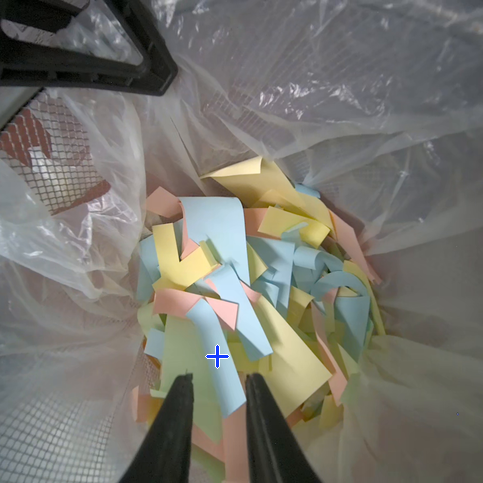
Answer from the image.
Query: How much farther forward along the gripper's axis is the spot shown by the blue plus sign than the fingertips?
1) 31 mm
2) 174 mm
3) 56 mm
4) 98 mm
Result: 3
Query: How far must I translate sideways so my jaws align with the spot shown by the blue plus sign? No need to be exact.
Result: left: 3 mm
